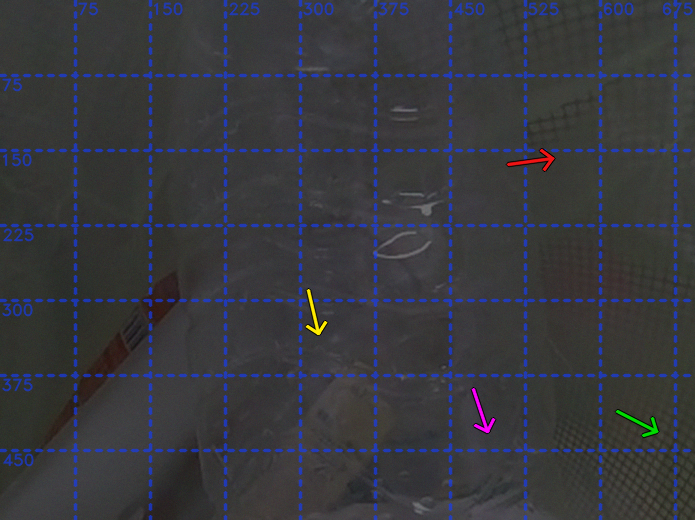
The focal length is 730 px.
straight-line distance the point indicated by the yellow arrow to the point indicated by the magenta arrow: 3.5 centimeters
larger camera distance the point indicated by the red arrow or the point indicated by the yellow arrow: The point indicated by the red arrow
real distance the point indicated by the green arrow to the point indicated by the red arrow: 9.8 centimeters
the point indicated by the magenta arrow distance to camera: 12.8 centimeters
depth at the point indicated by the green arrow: 21.4 centimeters
